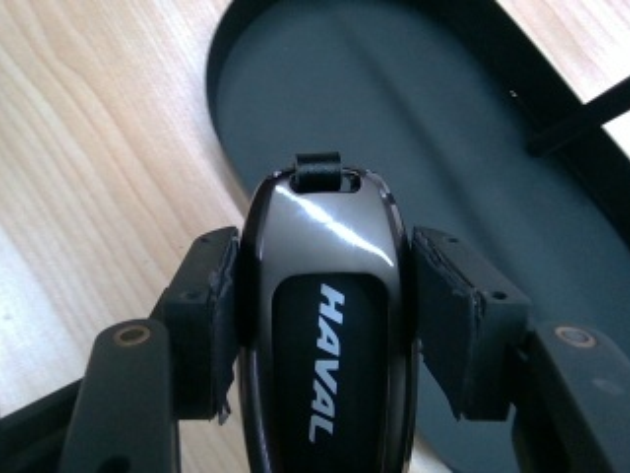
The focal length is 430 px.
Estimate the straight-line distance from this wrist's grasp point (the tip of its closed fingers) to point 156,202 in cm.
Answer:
13.3

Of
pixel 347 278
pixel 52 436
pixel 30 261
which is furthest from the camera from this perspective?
pixel 30 261

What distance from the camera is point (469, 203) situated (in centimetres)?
22.8

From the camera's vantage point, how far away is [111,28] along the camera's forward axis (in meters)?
0.226

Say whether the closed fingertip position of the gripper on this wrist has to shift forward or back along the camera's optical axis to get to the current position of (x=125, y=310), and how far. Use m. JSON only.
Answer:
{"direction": "forward", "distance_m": 0.092}

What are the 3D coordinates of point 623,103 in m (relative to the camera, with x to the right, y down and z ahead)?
(0.123, -0.053, 0.177)

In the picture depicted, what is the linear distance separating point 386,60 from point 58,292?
0.210 meters

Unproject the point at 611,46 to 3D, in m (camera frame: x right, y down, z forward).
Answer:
(0.166, -0.107, 0.250)

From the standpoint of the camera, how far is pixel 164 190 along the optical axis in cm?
21.5

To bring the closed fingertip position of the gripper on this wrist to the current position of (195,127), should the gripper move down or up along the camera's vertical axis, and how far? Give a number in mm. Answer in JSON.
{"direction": "up", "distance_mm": 64}

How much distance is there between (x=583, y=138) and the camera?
22.0cm

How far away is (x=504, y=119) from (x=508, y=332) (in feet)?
0.646

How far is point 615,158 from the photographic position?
21.2 centimetres

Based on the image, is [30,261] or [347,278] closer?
[347,278]

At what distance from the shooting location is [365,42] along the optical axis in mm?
237

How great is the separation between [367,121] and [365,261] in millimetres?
160

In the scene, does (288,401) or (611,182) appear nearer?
(288,401)

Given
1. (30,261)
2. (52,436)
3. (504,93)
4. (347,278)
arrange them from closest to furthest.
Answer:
(52,436) < (347,278) < (30,261) < (504,93)

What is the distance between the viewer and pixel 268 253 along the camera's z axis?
8.6cm

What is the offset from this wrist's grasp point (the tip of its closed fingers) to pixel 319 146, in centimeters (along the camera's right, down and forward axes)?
(0.0, -5.4, 11.3)

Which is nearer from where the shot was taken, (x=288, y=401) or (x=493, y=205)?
(x=288, y=401)

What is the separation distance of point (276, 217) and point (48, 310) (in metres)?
0.172

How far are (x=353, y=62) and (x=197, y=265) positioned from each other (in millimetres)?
189

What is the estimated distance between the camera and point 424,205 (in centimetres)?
22.6

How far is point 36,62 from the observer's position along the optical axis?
0.220m

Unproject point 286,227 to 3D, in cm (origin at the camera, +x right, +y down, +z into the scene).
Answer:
(-0.6, -0.2, 8.7)

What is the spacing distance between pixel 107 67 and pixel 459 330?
228mm
